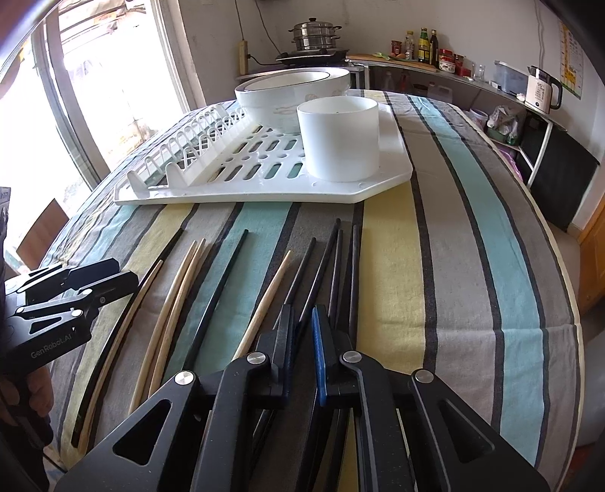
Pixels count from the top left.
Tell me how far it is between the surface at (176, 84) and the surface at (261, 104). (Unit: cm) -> They're about 114.5 centimetres apart.
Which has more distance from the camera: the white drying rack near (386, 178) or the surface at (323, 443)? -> the white drying rack near (386, 178)
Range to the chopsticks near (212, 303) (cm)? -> That's 14.1 centimetres.
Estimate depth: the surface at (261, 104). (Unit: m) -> Somewhere near 0.224 metres.
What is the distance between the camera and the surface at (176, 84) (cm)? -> I'd say 85.5 centimetres.
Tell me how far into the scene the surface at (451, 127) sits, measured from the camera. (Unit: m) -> It's 0.277 metres away.
